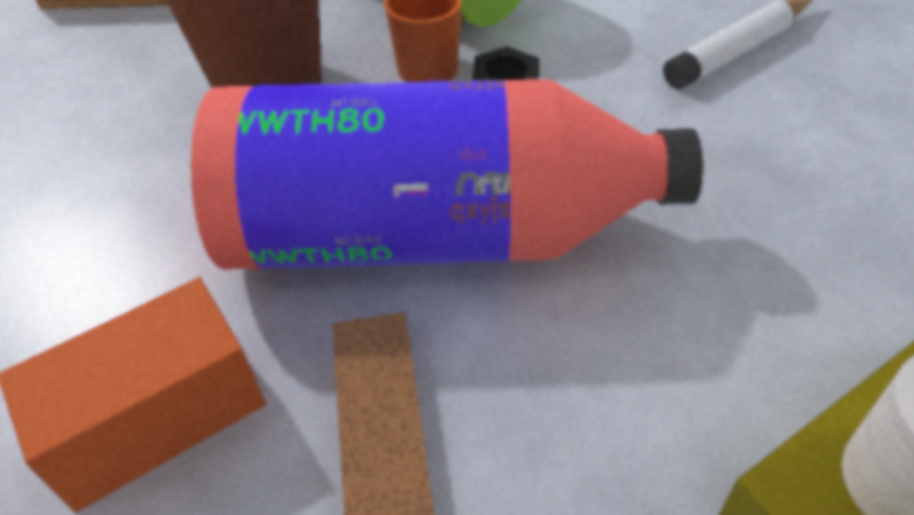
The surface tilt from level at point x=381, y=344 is 0 deg.
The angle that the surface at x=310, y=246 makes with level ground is 87 deg.
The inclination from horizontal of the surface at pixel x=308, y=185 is 51 deg.
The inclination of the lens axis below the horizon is 50 deg.
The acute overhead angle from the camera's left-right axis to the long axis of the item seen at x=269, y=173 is 0 deg.
